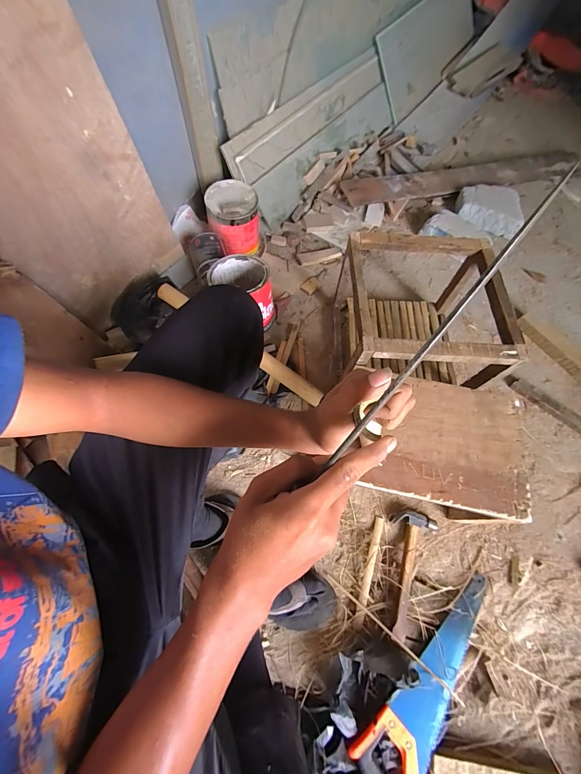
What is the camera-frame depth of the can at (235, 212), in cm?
94.1
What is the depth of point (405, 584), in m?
0.632
